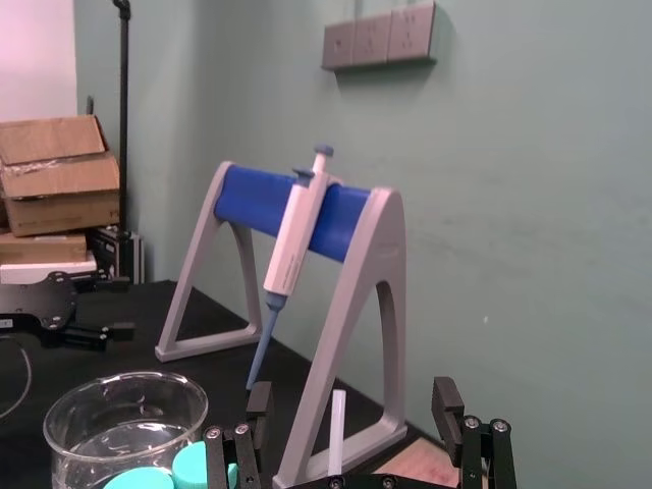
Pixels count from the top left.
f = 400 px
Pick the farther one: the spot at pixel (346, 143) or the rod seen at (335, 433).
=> The spot at pixel (346, 143).
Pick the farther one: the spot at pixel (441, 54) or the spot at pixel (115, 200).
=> The spot at pixel (115, 200).
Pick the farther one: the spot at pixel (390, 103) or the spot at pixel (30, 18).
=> The spot at pixel (30, 18).
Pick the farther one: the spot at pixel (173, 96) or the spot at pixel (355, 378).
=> The spot at pixel (173, 96).
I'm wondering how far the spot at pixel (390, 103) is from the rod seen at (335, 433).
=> Around 70.5 centimeters.
